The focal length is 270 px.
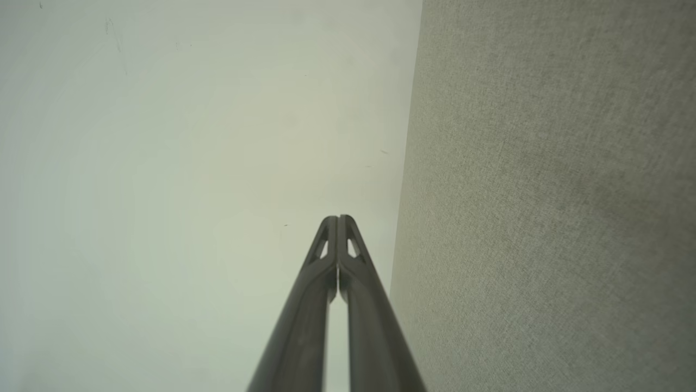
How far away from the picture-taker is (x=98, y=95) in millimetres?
417

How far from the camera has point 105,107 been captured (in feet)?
1.375
